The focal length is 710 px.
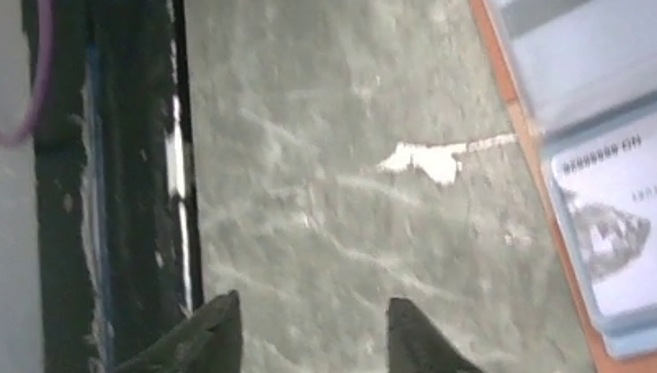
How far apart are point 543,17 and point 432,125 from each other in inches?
2.23

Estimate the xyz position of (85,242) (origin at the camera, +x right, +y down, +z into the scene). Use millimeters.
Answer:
(-130, 30, 379)

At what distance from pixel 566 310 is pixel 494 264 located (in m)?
0.030

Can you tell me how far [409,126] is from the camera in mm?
276

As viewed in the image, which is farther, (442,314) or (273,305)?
(273,305)

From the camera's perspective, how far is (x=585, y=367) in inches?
9.05

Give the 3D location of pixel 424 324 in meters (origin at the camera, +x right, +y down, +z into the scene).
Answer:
(0.017, 0.024, 0.122)

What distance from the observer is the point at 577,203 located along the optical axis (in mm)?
224

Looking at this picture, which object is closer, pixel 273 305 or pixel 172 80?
pixel 273 305

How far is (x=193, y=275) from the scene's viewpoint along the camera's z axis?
0.338 metres

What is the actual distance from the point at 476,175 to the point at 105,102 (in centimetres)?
21.8

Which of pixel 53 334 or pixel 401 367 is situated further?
pixel 53 334

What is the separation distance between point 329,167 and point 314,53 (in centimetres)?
5.1

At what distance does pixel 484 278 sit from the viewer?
0.830 feet

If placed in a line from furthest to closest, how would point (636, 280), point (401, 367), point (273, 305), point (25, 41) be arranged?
1. point (25, 41)
2. point (273, 305)
3. point (636, 280)
4. point (401, 367)

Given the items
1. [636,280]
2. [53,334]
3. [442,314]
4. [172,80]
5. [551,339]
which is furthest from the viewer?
[53,334]

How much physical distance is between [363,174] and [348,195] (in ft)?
0.036

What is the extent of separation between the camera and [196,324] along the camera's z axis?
0.123 metres

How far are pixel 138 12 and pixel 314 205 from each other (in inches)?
6.08

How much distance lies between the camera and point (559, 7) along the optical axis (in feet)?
0.771

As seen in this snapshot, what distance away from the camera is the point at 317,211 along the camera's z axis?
298 mm

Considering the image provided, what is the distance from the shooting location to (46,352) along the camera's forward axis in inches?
15.45

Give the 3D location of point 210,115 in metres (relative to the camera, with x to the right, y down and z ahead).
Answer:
(-0.056, -0.033, 0.341)
